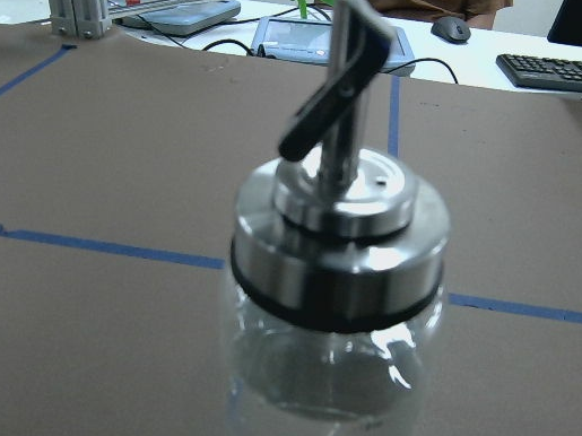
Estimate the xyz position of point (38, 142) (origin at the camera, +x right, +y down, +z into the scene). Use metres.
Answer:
(-0.218, -0.065, 0.466)

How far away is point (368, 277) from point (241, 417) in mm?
60

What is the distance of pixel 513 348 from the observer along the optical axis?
305 millimetres

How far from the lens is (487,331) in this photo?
0.315 metres

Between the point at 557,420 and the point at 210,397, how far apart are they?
0.182 m

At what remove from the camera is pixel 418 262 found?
0.358 feet

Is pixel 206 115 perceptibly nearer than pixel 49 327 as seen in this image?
No

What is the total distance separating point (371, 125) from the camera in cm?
54.2

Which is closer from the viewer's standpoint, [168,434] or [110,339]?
[168,434]

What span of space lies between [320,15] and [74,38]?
26.13 inches

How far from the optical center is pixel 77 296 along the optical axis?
0.319 m

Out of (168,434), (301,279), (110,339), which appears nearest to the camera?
(301,279)

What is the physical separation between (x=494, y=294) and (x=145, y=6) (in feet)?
2.924

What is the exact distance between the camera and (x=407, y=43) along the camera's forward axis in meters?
1.010

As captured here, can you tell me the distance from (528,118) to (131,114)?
43.3 cm

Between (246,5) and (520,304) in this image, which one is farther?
(246,5)

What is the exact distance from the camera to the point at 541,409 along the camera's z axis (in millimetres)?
272

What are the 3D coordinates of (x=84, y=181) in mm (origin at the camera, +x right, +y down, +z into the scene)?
(-163, -29, 421)

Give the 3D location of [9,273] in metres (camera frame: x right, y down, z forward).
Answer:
(-0.174, 0.035, 0.331)

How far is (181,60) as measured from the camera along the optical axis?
0.650 meters

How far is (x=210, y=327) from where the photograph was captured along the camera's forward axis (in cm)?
30.6

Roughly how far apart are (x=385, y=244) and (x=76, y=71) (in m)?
0.578

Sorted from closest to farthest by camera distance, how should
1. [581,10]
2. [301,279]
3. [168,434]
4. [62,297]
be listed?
[301,279] < [168,434] < [62,297] < [581,10]
